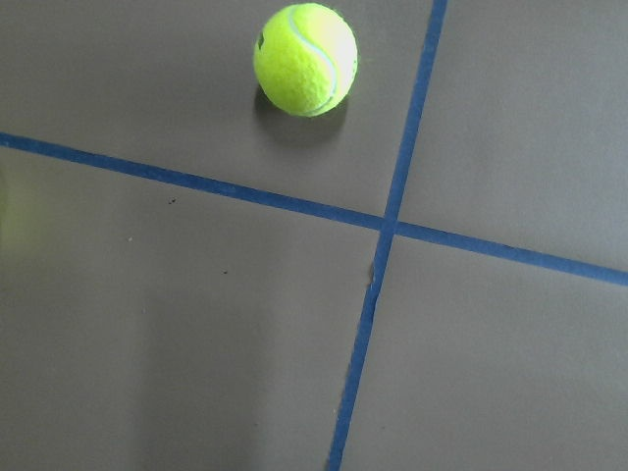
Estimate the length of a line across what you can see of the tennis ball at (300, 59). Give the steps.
Real size ≈ 6.5 cm
Endpoints: (253, 59), (356, 59)
Apparent size = 356 − 253 = 103 px
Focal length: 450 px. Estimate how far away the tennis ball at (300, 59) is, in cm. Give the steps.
Distance from the camera = focal length × real size / apparent size = 450 × 6.5 / 103 = 28.4 cm
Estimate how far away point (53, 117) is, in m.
0.336
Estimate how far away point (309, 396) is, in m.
0.342
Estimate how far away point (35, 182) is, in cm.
33.8
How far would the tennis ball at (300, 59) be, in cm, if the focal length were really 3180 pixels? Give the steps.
Distance from the camera = focal length × real size / apparent size = 3180 × 6.5 / 103 = 200.7 cm
